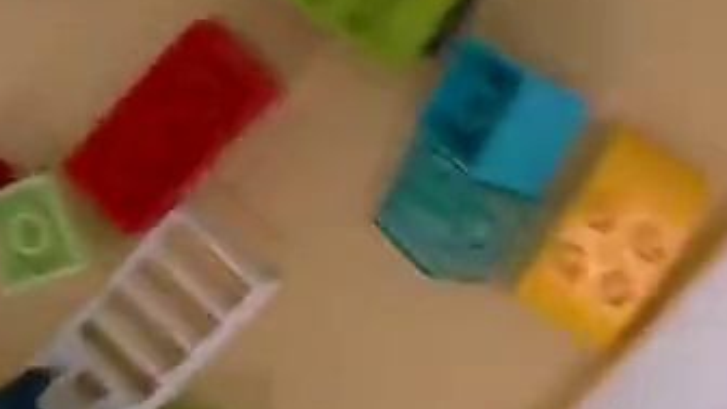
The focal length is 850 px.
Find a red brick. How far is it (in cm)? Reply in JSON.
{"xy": [169, 124], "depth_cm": 25.8}
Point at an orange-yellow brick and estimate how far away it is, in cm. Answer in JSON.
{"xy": [613, 239], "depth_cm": 24.0}
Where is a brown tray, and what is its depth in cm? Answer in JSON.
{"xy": [358, 375], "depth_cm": 28.5}
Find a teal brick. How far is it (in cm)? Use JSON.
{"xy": [485, 146], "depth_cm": 23.0}
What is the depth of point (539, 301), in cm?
25.1
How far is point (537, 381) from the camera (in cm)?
27.4
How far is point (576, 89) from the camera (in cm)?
25.5
